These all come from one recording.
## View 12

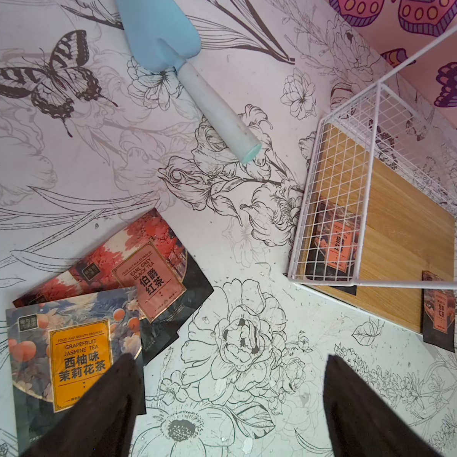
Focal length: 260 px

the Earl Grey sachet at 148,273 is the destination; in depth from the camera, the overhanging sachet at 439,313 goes closer
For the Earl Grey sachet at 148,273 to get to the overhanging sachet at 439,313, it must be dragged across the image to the right.
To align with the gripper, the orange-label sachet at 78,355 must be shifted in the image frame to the right.
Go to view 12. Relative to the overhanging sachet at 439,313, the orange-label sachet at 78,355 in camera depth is closer.
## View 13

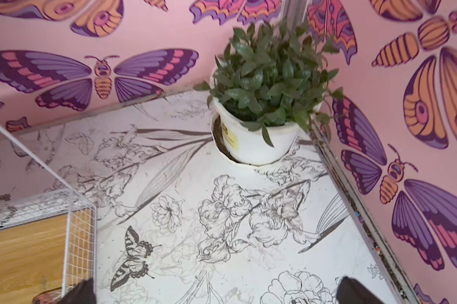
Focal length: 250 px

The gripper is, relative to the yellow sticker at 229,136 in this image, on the left.
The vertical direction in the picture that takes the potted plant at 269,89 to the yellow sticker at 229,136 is down.
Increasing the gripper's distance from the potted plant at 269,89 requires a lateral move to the left.
